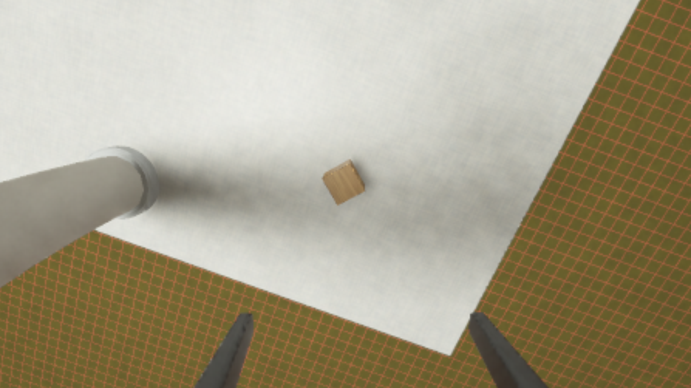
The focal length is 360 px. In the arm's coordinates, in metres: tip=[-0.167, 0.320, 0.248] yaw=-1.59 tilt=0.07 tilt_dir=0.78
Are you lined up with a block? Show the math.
Block: pixel (343, 181)
Spot straight below the gripper: (357, 190)
Offset right in the image ~ -0.015 m
Offset up in the image ~ 0.010 m
Image right, in the arm's axes = (cos(yaw), sin(yaw)) = (cos(-1.59), sin(-1.59)) = (-0.019, -1.000)
Image up, in the arm's axes = (-sin(yaw), cos(yaw)) = (1.000, -0.019)
Move = offset right * image right + offset up * image up = -0.015 * (-0.019, -1.000) + 0.010 * (1.000, -0.019) = (0.010, 0.015) m
Target = tip + move = (-0.167, 0.320) + (0.010, 0.015) = (-0.157, 0.335) m
Distance to move = sqrt(0.010**2 + 0.015**2) = 0.018 m
Lined up (within 0.02 m)? 0.018 < 0.02, so yes
